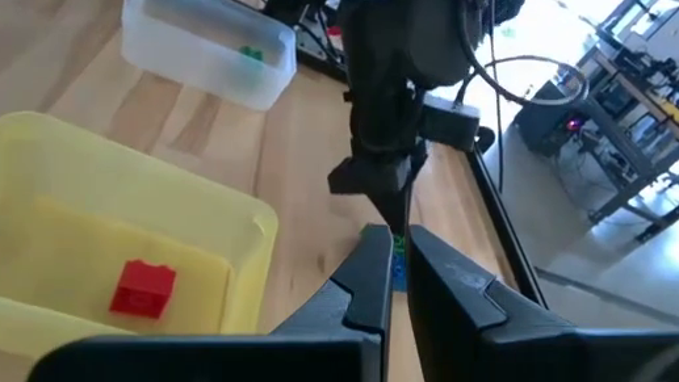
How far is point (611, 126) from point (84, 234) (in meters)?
3.635

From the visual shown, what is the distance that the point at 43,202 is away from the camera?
318 millimetres

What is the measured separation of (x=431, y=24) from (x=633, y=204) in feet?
11.505

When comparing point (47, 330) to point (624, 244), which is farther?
point (624, 244)

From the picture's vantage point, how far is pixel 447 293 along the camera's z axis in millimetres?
74

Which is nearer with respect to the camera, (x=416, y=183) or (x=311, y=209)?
(x=311, y=209)

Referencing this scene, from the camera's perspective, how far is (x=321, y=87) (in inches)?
25.43

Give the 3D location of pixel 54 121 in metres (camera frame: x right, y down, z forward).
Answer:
(-0.184, -0.045, 0.288)

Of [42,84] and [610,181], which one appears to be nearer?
[42,84]

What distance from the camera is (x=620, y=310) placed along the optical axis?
2323 millimetres

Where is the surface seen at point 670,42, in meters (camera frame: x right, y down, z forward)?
(2.854, -1.277, 3.462)

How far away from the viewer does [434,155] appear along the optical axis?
66.8 centimetres

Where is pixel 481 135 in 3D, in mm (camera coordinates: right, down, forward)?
(253, -98, 750)

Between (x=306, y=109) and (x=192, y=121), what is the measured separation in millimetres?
168

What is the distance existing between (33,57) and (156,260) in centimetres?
24.3

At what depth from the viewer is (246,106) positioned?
0.516 meters

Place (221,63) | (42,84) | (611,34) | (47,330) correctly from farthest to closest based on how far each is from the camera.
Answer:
(611,34) → (221,63) → (42,84) → (47,330)

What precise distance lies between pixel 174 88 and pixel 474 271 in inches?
18.22

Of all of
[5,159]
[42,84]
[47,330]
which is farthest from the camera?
[42,84]

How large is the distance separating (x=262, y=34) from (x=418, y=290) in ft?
1.845

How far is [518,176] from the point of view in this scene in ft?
9.614

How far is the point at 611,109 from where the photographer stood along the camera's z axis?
3491 mm

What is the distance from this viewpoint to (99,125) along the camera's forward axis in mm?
391
